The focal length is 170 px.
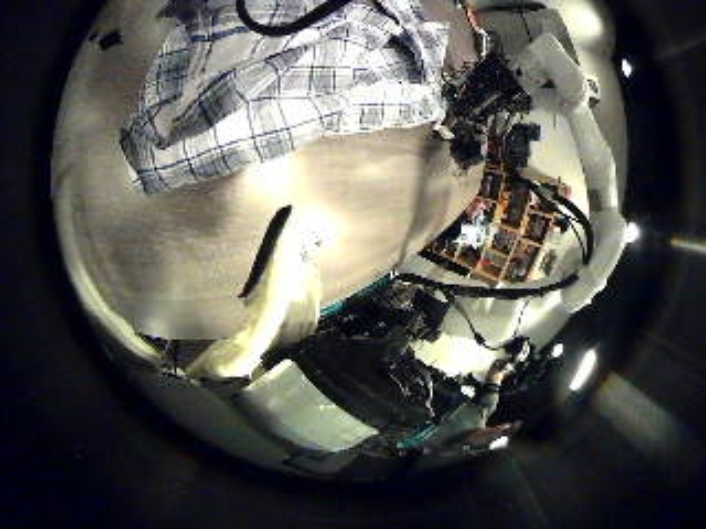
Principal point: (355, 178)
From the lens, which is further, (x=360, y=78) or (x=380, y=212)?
(x=380, y=212)

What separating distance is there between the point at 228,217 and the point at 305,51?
18.9 centimetres

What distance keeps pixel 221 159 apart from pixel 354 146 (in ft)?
0.530

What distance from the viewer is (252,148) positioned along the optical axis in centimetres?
13.6

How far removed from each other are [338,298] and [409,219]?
22.3cm

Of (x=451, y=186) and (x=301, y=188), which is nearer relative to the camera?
(x=301, y=188)

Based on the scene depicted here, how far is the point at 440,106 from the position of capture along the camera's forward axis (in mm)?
287

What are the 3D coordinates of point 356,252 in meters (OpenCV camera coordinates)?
(0.001, 0.129, 0.276)

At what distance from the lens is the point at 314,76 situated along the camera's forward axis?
0.153 meters

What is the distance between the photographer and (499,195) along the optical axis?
1686mm

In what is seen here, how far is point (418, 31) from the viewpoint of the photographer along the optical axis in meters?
0.181

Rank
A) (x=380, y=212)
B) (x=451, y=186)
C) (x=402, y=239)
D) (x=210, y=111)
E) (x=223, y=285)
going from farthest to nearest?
(x=451, y=186), (x=402, y=239), (x=380, y=212), (x=223, y=285), (x=210, y=111)

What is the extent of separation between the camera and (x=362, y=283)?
1.012 feet

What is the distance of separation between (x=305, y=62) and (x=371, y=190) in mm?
200

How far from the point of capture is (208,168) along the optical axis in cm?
11.4

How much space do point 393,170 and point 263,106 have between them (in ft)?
0.744

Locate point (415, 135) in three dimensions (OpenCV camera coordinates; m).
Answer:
(0.120, -0.085, 0.316)

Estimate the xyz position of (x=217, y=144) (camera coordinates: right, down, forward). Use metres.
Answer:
(-0.119, -0.029, 0.116)

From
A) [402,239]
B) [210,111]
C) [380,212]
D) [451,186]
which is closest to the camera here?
[210,111]

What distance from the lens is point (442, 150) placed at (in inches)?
15.71

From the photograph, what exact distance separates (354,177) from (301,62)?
161 millimetres

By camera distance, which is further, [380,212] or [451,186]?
[451,186]

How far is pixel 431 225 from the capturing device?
0.445m
